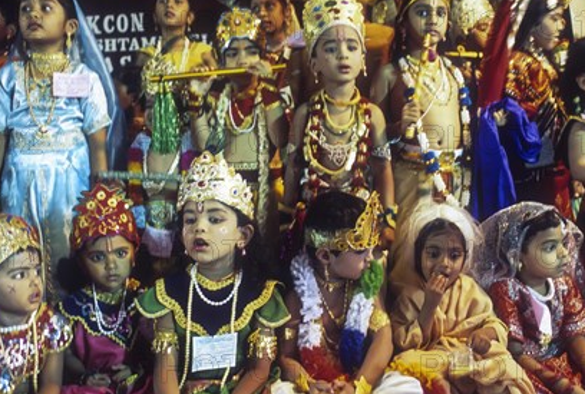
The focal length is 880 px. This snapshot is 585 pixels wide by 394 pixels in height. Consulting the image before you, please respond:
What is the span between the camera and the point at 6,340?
9.92 feet

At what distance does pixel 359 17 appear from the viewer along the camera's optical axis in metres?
3.19

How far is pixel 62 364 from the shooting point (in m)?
3.09

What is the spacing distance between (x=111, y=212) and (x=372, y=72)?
1.11 m

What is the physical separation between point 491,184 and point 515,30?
1.97 ft

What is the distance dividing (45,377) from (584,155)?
2139 millimetres

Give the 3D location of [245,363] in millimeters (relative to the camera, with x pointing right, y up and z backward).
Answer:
(-162, -579, -3080)

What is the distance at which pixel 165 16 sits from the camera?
337 cm

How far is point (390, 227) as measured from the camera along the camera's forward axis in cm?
323

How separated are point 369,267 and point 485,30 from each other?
1.06 meters

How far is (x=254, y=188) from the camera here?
3.24 m

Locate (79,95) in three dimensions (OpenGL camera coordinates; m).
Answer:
(-0.79, 0.38, -3.25)

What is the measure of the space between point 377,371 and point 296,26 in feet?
4.32

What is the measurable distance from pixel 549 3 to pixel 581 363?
136cm

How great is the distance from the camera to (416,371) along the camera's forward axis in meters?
3.09

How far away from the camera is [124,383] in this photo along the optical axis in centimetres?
312

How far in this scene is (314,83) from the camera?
3.29 meters

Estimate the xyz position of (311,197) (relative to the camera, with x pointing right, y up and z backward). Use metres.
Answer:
(0.07, 0.00, -3.15)
